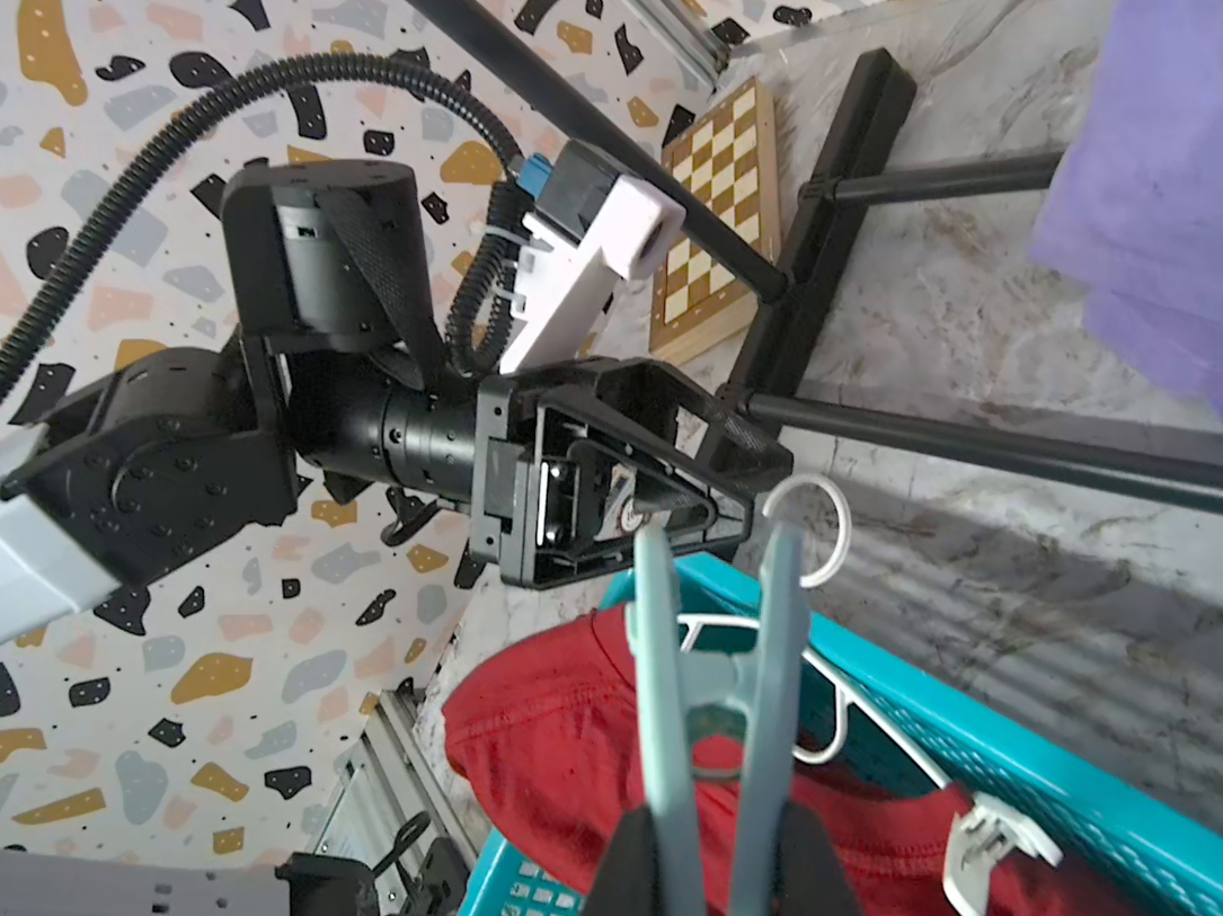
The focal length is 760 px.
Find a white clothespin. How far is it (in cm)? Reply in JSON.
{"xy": [993, 832], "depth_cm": 25.2}
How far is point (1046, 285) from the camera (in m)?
0.429
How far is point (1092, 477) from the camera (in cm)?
34.7
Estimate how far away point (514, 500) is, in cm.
25.6
